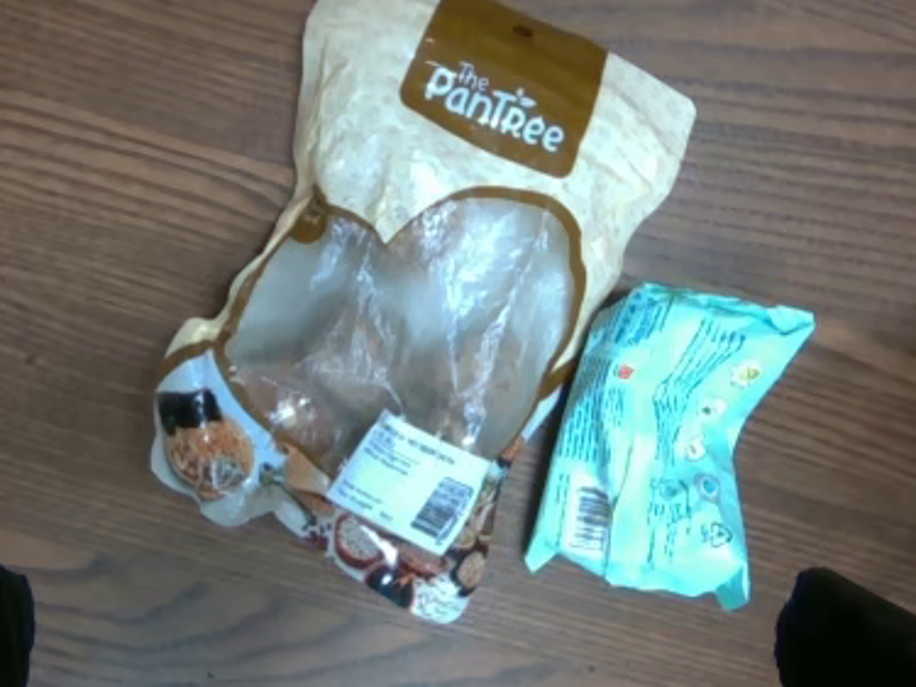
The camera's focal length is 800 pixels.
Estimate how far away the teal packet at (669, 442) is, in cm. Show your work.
True size ≈ 11.2 cm
Edge pixels: (634, 587), (705, 295)
Size in the image = √((705 - 634)² + (587 - 295)²) = 301 px
Distance = focal length · true size / size in the image = 800 · 11.2 / 301 = 29.8 cm
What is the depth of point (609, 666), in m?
0.316
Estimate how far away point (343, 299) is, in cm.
27.6
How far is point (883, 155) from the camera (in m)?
0.330
